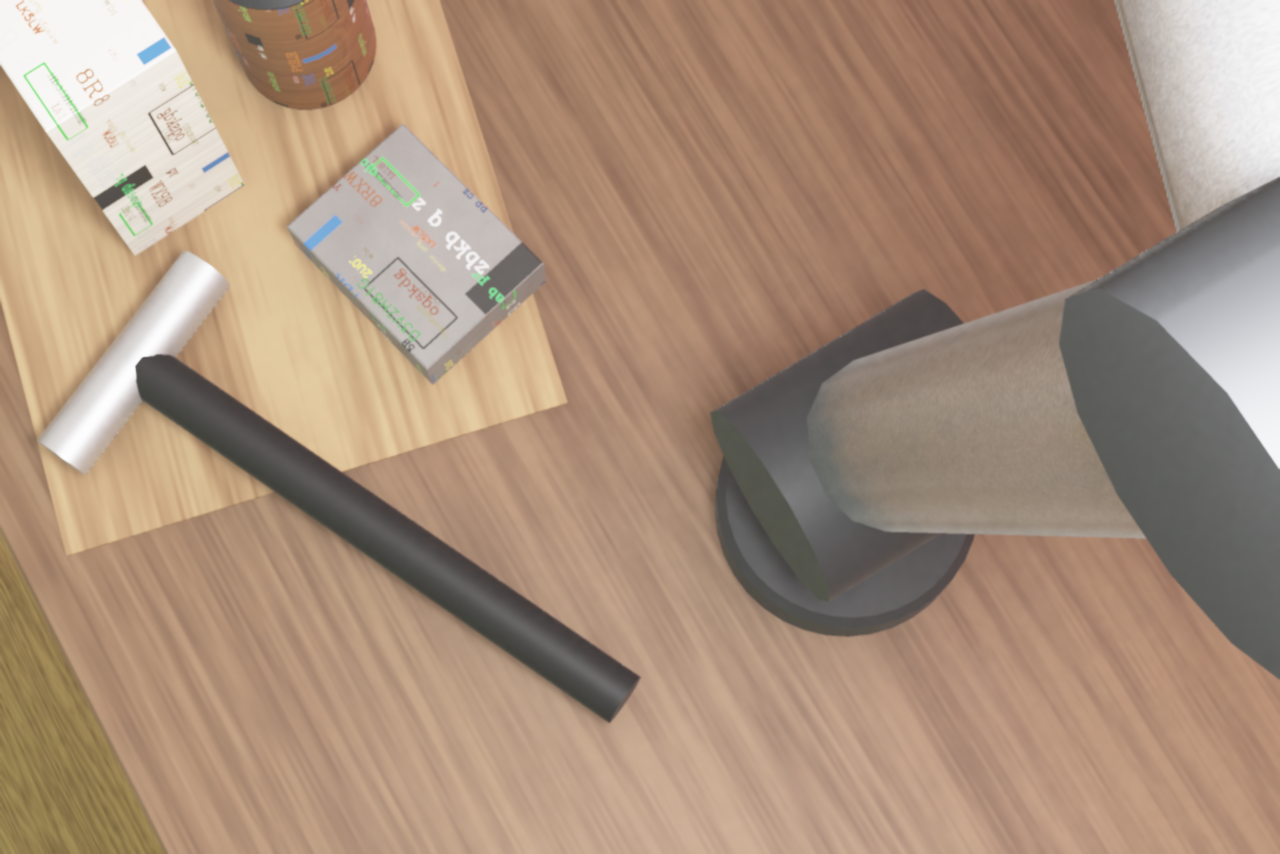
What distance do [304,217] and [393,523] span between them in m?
0.150

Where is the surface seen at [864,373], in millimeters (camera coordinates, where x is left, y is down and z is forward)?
(-79, -19, 770)

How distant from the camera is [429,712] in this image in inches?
38.84

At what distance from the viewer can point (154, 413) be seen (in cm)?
101.8

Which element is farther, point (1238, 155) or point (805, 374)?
point (805, 374)

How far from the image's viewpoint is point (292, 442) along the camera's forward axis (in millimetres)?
994

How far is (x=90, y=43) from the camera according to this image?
0.889 m

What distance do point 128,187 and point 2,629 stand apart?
971 millimetres

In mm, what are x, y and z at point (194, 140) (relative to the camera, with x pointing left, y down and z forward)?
(197, -127, 969)

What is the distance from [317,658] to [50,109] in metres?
0.273

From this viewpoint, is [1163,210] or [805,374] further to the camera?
[1163,210]

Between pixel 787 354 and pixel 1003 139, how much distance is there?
15.0 cm

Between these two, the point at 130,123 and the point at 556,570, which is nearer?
the point at 130,123

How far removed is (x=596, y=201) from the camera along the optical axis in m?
1.044

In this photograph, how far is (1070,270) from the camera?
103.6 cm

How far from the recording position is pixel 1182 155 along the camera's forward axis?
0.449 meters

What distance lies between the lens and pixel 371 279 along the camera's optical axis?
1003 millimetres
